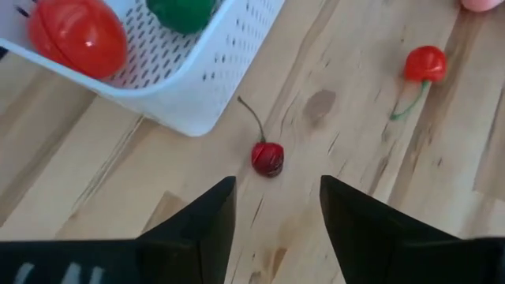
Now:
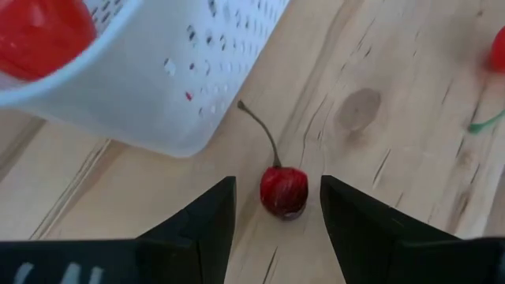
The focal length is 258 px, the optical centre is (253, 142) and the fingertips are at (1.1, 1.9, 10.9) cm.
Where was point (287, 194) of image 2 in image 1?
[269, 161]
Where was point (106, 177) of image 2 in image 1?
[137, 150]
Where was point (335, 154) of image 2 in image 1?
[303, 134]
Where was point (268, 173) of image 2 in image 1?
[257, 147]
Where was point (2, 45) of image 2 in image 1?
[64, 50]
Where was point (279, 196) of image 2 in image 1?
[264, 162]
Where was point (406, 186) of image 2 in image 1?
[348, 156]
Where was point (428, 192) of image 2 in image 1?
[362, 160]
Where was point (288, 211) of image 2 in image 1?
[270, 170]
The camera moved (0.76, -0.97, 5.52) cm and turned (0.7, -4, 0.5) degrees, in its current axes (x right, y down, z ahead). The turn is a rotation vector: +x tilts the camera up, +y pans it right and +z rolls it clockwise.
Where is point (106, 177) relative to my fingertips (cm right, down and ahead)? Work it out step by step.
In image 1: (137, 150)
Lens distortion: small
Corrected for the turn = (137, 150) rotated by (-0.7, 4, -0.5) degrees = (158, 154)
Disparity in x = 158 − 106 = 52 px
Pixels from centre = 158 − 253 = -95 px
Depth = (focal length × move right − pixels from centre × move ahead) / disparity = (258 × 0.76 − (-95) × 5.52) / 52 = (196.08 − (-524.4)) / 52 = 720.48 / 52 = 13.9 cm
Right of the camera = (x − centre x) × depth / focal length = (106 − 253) × 13.9 / 258 = -7.9 cm
Down from the camera = (y − centre y) × depth / focal length = (177 − 142) × 13.9 / 258 = 1.9 cm
Offset = (right, down, depth) − fingertips = (-7.9, 1.9, 13.9) − (1.1, 1.9, 10.9) = (-9.0, 0.0, 3.0) cm
If I closed now, would that point be between the fingertips? no
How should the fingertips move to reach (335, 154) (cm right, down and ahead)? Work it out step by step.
In image 1: (303, 134)
Lens distortion: small
Corrected for the turn = (303, 134) rotated by (-0.7, 4, -0.5) degrees = (322, 137)
Disparity in y = 137 − 154 = -17 px
Pixels from centre = 137 − 142 = -5 px
Depth = (focal length × move down − pixels from centre × move ahead) / disparity = (258 × (-0.97) − (-5) × 5.52) / (-17) = (-250.26 − (-27.6)) / (-17) = -222.66 / (-17) = 13.1 cm
Right of the camera = (x − centre x) × depth / focal length = (335 − 253) × 13.1 / 258 = 4.2 cm
Down from the camera = (y − centre y) × depth / focal length = (154 − 142) × 13.1 / 258 = 0.6 cm
Offset = (right, down, depth) − fingertips = (4.2, 0.6, 13.1) − (1.1, 1.9, 10.9) = (3.1, -1.3, 2.2) cm
If I closed now, would that point be between the fingertips? no
